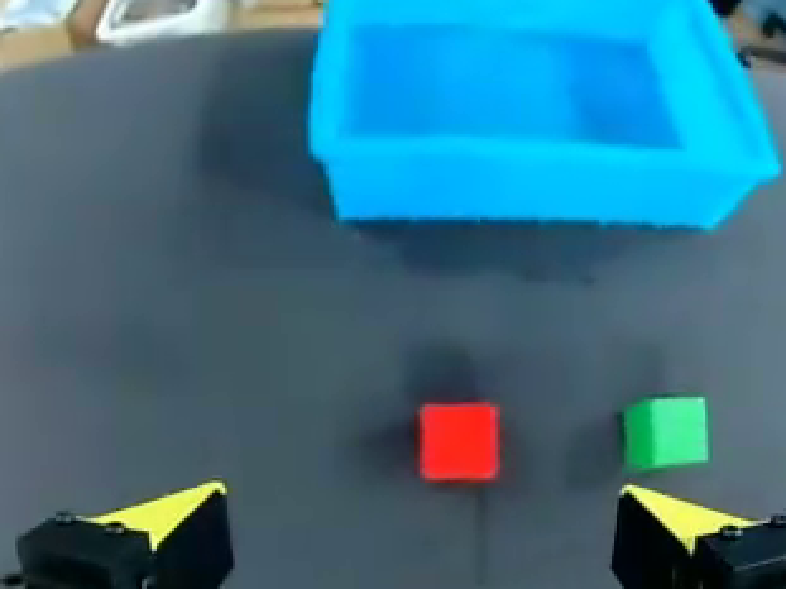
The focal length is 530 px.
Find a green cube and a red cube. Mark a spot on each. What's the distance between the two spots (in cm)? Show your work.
Green cube: at (665, 431), depth ≈ 21.6 cm
Red cube: at (458, 431), depth ≈ 21.4 cm
Gap across the image ≈ 9.4 cm
Depth gap = 21.6 - 21.4 = 0.2 cm
Distance = √(gap across the image² + depth gap²) = √(9.4² + 0.2²) = 9.4 cm
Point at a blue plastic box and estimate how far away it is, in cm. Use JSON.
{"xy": [496, 77], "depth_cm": 31.5}
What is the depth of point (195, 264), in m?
0.264
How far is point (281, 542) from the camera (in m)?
0.219
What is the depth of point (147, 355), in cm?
24.5
